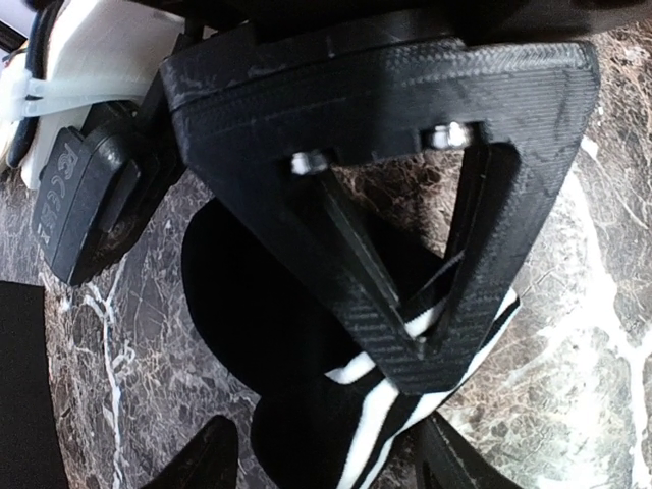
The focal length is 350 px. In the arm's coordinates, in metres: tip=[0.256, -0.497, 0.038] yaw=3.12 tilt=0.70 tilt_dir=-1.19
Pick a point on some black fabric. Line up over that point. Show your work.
Black fabric: at (28, 379)
Where the gripper would land: (325, 431)
Error right in the image ≈ -0.198 m
Error up in the image ≈ -0.012 m (as if seen from straight overhead; perspective puts the point's pixel above the landing spot)
Image right, in the arm's axes = (cos(yaw), sin(yaw)) = (cos(3.12), sin(3.12)) = (-1.000, 0.022)
Image up, in the arm's axes = (-sin(yaw), cos(yaw)) = (-0.022, -1.000)
Move = error right × image right + error up × image up = -0.198 × (-1.000, 0.022) + (-0.012) × (-0.022, -1.000) = (0.198, 0.008) m
New position = tip + move = (0.256, -0.497) + (0.198, 0.008) = (0.454, -0.489) m
Length of the move = √(0.198² + 0.008²) = 0.198 m
Lined up before the move (within 0.02 m)? 0.198 ≥ 0.02, so no
